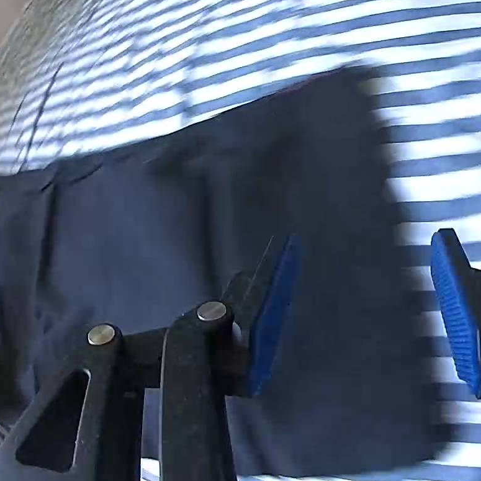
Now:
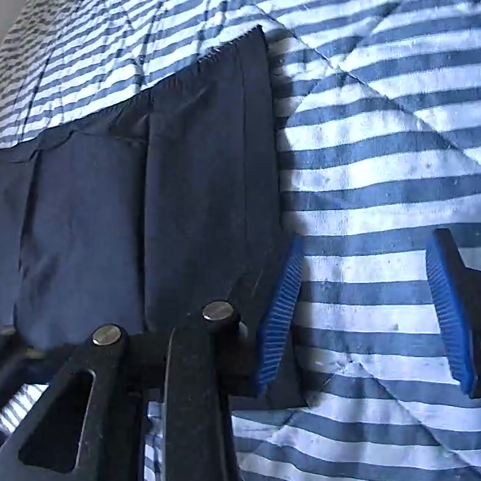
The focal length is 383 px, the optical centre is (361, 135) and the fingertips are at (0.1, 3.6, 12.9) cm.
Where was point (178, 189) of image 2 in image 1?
[257, 232]
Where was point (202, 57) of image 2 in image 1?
[273, 91]
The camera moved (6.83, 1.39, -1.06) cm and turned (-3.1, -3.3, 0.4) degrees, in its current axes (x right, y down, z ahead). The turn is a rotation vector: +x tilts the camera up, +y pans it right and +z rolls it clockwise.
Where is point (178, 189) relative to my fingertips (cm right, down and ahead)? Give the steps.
Same point in image 1: (257, 232)
Lens distortion: too large to triangulate
Depth ≈ 20.7 cm
Right of the camera ≈ -10.8 cm
Down from the camera ≈ 3.2 cm
From the fingertips = (right, down, depth) − fingertips = (-10.8, 3.2, 20.7) − (0.1, 3.6, 12.9) = (-10.9, -0.4, 7.8) cm
Between the fingers? no
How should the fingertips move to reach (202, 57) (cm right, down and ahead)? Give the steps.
Same point in image 1: (273, 91)
Lens distortion: too large to triangulate
Depth ≈ 23.9 cm
Right of the camera ≈ -10.8 cm
Down from the camera ≈ -5.2 cm
From the fingertips = (right, down, depth) − fingertips = (-10.8, -5.2, 23.9) − (0.1, 3.6, 12.9) = (-10.9, -8.8, 11.0) cm
Between the fingers? no
